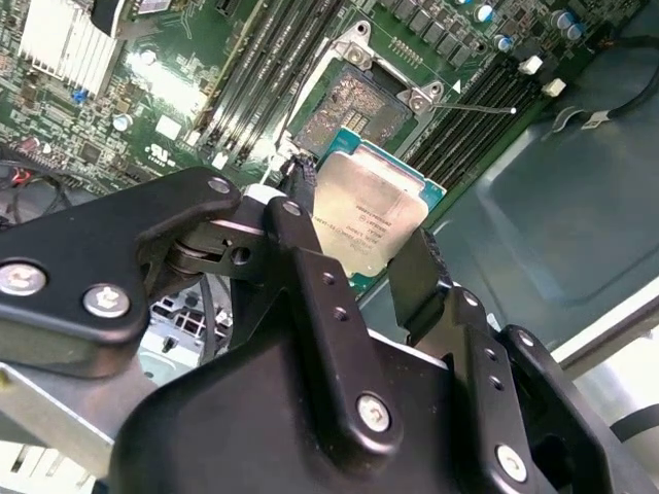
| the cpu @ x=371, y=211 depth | 151 millimeters |
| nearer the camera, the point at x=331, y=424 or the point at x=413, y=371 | The point at x=331, y=424 |
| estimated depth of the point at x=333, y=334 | 74 millimeters |
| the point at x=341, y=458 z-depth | 60 millimeters |
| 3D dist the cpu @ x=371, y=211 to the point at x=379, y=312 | 167 millimeters |
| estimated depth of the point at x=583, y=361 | 155 millimeters |
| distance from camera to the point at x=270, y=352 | 73 millimeters |
